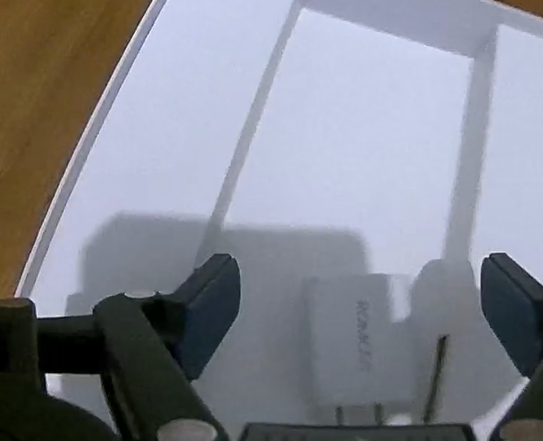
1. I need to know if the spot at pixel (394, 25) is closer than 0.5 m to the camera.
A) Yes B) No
A) Yes
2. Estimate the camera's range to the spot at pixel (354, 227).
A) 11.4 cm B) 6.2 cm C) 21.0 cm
C) 21.0 cm
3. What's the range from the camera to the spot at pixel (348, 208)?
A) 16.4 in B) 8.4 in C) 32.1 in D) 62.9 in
B) 8.4 in
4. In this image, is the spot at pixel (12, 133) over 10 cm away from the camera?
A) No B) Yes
B) Yes
